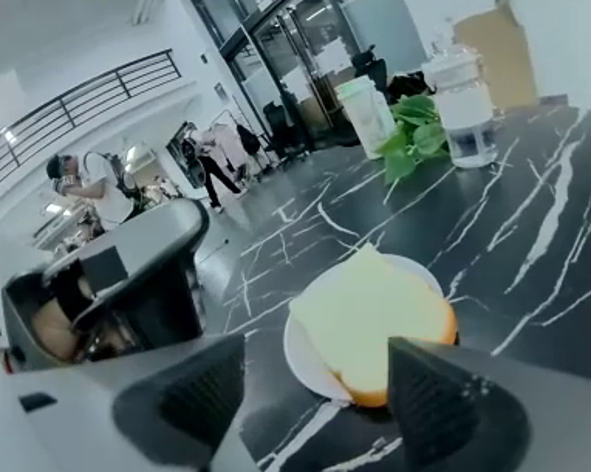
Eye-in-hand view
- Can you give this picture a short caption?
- A robot gripper reaches toward food on a dark, white-veined tabletop in a busy indoor space.
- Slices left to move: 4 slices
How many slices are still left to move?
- 4 slices
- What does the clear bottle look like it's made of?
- It looks like it's made of clear plastic.
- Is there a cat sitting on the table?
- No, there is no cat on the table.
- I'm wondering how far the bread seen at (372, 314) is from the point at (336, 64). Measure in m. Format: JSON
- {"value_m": 3.87}
